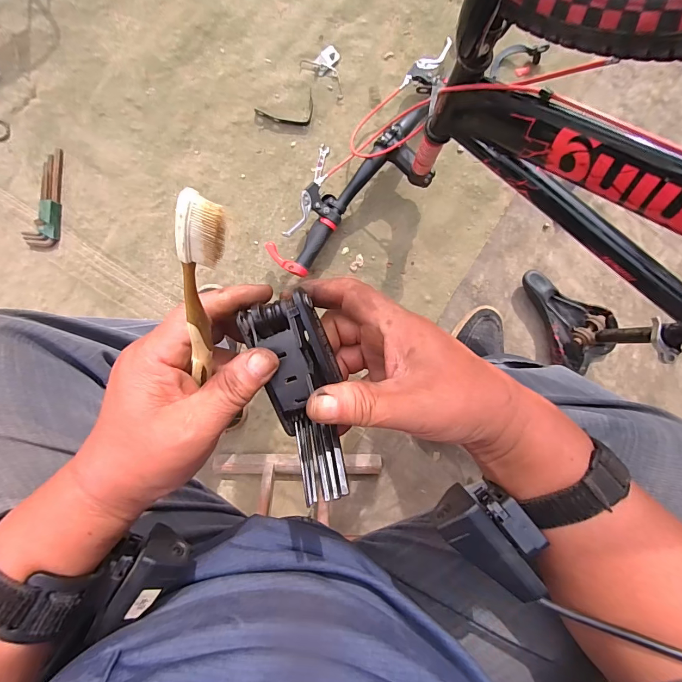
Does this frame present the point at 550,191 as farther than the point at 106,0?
No

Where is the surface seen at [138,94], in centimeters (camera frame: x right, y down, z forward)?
(-36.3, -44.3, 66.5)

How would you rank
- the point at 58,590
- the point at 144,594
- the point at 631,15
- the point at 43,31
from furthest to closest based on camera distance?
the point at 43,31
the point at 631,15
the point at 144,594
the point at 58,590

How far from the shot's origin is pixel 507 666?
0.28 meters

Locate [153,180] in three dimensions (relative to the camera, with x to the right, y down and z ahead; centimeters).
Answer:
(-34.8, -29.8, 68.5)

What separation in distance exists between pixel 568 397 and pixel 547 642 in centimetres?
23.2

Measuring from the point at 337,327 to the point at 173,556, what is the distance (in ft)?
0.60

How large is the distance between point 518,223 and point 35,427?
792 mm

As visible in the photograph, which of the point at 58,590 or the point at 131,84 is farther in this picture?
the point at 131,84

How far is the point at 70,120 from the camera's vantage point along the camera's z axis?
656mm

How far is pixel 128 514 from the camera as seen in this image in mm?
208

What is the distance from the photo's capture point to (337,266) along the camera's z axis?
2.363 ft

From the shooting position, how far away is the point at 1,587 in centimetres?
18.2

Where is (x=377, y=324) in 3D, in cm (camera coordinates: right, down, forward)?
(2.2, -1.0, 22.2)

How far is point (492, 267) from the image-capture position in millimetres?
727

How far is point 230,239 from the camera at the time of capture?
69.8cm

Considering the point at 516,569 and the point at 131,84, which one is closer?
the point at 516,569

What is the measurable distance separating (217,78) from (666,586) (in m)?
0.87

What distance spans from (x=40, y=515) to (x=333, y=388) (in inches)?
6.66

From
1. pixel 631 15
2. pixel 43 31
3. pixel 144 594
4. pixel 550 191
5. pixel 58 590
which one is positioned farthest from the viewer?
pixel 43 31

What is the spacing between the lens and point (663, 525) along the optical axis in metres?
0.21

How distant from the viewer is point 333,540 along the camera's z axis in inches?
12.04

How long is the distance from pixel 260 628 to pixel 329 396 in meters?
0.14
